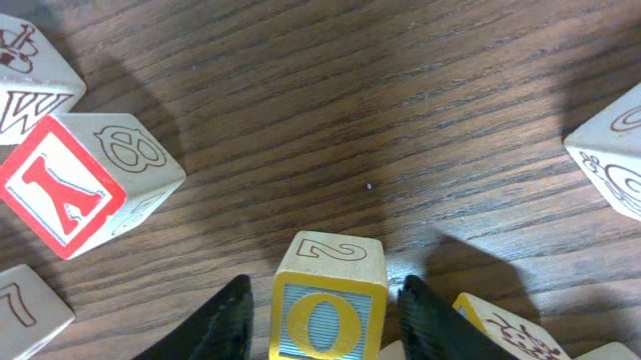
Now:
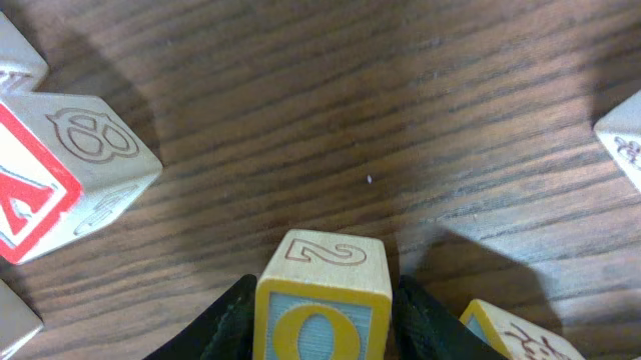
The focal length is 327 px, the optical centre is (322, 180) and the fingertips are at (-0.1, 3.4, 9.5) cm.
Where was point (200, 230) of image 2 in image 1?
[218, 231]
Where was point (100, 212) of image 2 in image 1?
[134, 215]
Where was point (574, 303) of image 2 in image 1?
[550, 295]
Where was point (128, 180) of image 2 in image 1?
[159, 187]
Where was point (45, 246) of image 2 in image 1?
[90, 244]
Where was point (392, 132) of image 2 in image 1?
[389, 145]
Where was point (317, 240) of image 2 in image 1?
[324, 240]
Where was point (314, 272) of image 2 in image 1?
[322, 266]
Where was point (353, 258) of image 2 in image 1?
[355, 255]
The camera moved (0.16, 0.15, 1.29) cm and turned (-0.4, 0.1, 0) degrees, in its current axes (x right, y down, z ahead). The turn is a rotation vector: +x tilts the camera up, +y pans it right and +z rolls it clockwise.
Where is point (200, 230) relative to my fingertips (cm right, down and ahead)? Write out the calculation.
Same point in image 1: (218, 231)
Lens distortion: small
Corrected for the turn = (218, 231) rotated by (0.4, -0.1, 0) degrees = (217, 229)
Parallax in x = 217 - 200 = 17 px
Pixels from centre = 217 - 322 = -105 px
Depth = (focal length * move right - pixels from centre * move ahead) / parallax = (327 * 0.16 - (-105) * 1.29) / 17 = (52.32 - (-135.45)) / 17 = 187.77 / 17 = 11.0 cm
Right of the camera = (x - centre x) * depth / focal length = (200 - 322) * 11.0 / 327 = -4.1 cm
Down from the camera = (y - centre y) * depth / focal length = (230 - 180) * 11.0 / 327 = 1.7 cm
Offset = (right, down, depth) - fingertips = (-4.1, 1.7, 11.0) - (-0.1, 3.4, 9.5) = (-4.0, -1.7, 1.5) cm
Would closing now pinch that exact spot? no
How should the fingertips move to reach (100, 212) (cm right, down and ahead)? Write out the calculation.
Same point in image 1: (134, 215)
Lens distortion: small
Corrected for the turn = (134, 215) rotated by (0.4, -0.1, 0) degrees = (133, 213)
Parallax in x = 133 - 100 = 33 px
Pixels from centre = 133 - 322 = -189 px
Depth = (focal length * move right - pixels from centre * move ahead) / parallax = (327 * 0.16 - (-189) * 1.29) / 33 = (52.32 - (-243.81)) / 33 = 296.13 / 33 = 9.0 cm
Right of the camera = (x - centre x) * depth / focal length = (100 - 322) * 9.0 / 327 = -6.1 cm
Down from the camera = (y - centre y) * depth / focal length = (212 - 180) * 9.0 / 327 = 0.9 cm
Offset = (right, down, depth) - fingertips = (-6.1, 0.9, 9.0) - (-0.1, 3.4, 9.5) = (-6.0, -2.5, -0.5) cm
Would closing now pinch that exact spot? no
